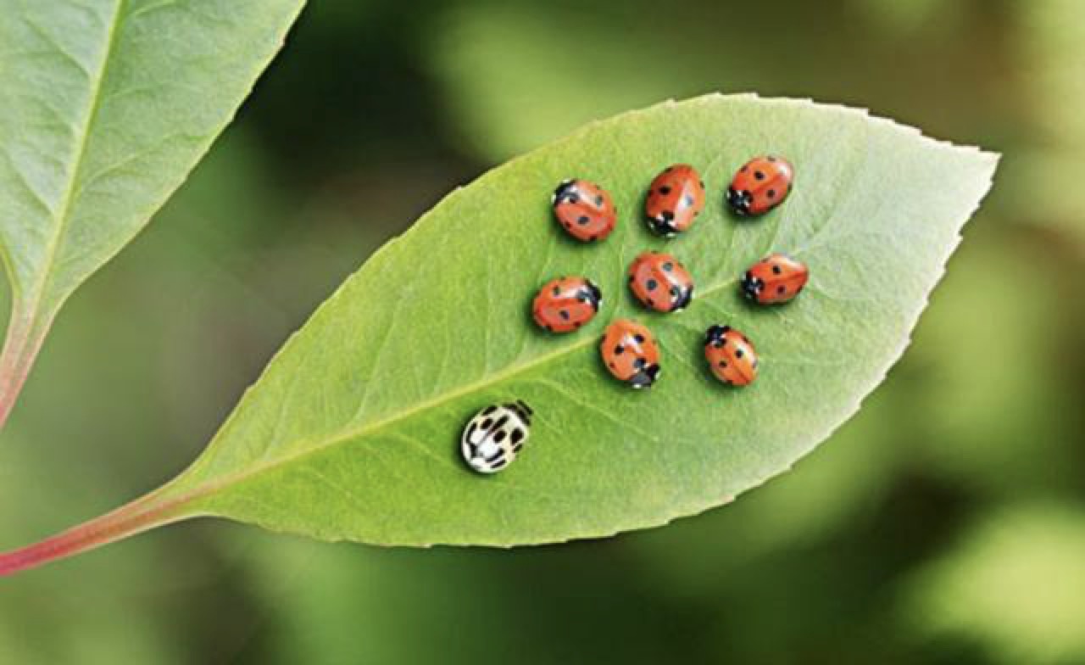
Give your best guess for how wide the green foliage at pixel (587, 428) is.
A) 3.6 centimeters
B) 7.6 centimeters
A
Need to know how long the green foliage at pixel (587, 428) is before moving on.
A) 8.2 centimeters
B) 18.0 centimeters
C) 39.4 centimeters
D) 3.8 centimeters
A
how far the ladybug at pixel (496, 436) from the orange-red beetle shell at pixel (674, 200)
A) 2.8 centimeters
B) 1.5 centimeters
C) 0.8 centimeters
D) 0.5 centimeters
A
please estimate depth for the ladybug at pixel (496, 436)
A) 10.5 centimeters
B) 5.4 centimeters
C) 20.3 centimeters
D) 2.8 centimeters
C
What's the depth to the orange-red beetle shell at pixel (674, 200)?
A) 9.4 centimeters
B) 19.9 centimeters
B
